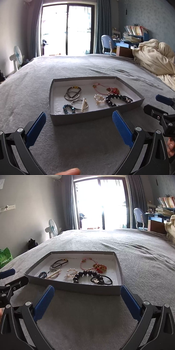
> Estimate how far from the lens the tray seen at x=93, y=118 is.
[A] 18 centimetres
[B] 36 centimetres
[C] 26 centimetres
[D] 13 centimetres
[A] 18 centimetres
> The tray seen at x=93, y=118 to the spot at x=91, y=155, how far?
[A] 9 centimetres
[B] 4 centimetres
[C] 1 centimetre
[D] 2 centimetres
[A] 9 centimetres
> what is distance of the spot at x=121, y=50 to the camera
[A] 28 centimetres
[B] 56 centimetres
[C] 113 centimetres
[C] 113 centimetres
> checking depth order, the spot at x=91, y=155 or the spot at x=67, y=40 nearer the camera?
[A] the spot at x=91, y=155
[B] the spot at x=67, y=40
[A] the spot at x=91, y=155
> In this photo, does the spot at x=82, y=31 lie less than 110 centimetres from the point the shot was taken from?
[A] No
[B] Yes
[A] No
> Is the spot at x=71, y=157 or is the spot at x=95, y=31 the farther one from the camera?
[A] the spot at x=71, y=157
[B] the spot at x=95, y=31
[B] the spot at x=95, y=31
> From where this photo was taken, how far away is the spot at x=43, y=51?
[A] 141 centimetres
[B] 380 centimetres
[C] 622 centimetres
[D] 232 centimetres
[D] 232 centimetres
